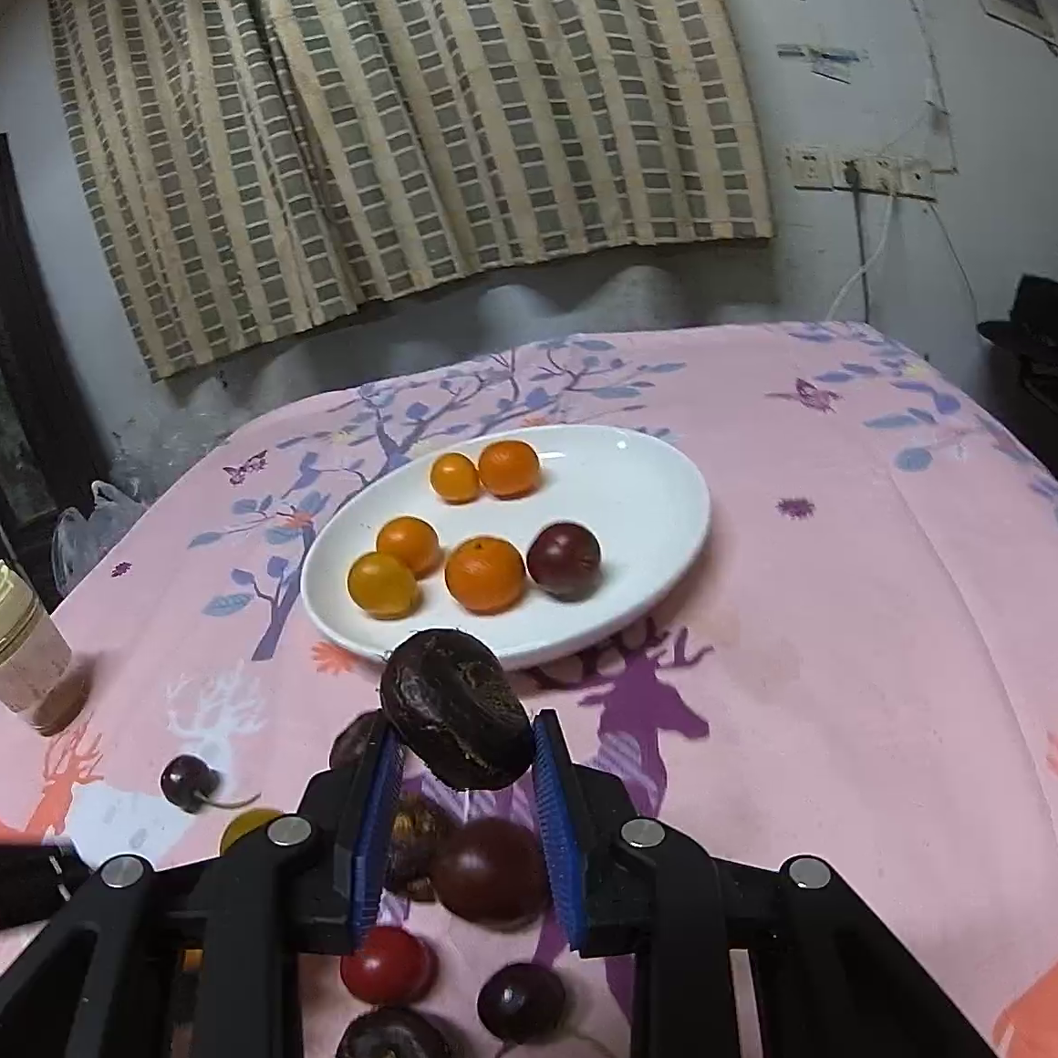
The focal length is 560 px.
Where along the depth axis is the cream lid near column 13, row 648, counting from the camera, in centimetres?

30.1 centimetres

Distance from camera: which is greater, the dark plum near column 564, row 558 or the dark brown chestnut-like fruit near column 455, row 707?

the dark plum

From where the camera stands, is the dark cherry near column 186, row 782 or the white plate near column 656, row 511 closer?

the dark cherry

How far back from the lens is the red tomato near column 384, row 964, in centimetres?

15.5 centimetres

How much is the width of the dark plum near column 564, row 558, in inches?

1.5 inches

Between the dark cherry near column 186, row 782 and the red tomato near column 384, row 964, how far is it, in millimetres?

153 millimetres

